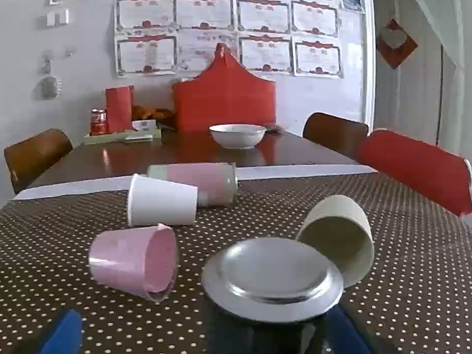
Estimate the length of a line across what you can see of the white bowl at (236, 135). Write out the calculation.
Actual size ≈ 15.0 cm
Edges: (212, 136), (263, 136)
Size in pixels = 263 - 212 = 51 px
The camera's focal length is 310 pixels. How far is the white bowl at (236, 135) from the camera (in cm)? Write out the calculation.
Distance = focal length × actual size / size in pixels = 310 × 15.0 / 51 = 91.2 cm
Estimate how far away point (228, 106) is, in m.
1.189
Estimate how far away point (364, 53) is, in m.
1.346
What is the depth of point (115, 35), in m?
1.181
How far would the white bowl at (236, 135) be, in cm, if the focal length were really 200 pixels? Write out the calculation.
Distance = focal length × actual size / size in pixels = 200 × 15.0 / 51 = 58.8 cm
